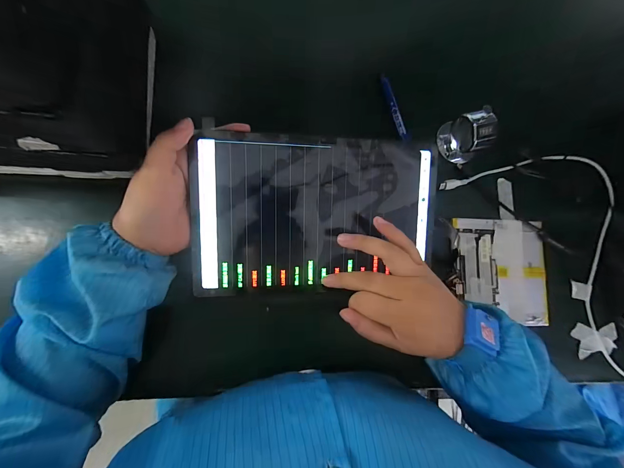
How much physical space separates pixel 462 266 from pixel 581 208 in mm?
193

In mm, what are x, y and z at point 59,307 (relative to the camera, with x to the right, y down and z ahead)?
(-184, 53, 202)

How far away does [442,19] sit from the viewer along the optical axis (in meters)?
0.823

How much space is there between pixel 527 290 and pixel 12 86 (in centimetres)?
48.3

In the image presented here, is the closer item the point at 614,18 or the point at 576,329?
the point at 576,329

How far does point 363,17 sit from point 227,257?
1.014 metres

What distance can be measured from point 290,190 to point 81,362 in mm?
221

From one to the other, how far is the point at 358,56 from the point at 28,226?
103.7 cm

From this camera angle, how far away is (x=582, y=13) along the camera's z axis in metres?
0.700

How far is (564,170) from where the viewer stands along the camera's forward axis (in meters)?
0.384

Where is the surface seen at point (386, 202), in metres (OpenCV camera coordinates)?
(0.075, -0.032, 0.282)

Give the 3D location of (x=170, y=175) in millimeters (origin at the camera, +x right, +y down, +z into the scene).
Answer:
(-115, -48, 227)

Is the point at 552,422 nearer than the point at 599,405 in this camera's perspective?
Yes

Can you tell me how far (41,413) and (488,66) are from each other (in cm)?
115.8

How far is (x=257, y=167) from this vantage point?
0.843ft

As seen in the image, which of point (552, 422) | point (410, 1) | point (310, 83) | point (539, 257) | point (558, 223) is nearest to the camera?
point (552, 422)

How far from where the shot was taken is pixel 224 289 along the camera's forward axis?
26.6 centimetres

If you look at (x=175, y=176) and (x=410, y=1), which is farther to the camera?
(x=410, y=1)

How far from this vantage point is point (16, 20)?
0.434ft

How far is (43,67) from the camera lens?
0.148m

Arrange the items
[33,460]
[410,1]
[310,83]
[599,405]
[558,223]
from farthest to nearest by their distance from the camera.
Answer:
[310,83]
[410,1]
[599,405]
[558,223]
[33,460]

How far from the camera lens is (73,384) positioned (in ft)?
0.710

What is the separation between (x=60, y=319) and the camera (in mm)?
201
